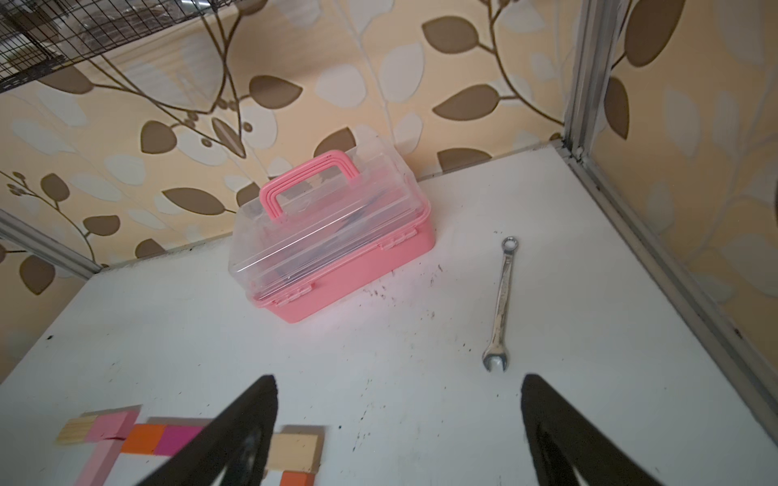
[request] Quick sanity check: is the silver spanner closer than 40 cm to the end effector tips? Answer yes or no.
[reply] yes
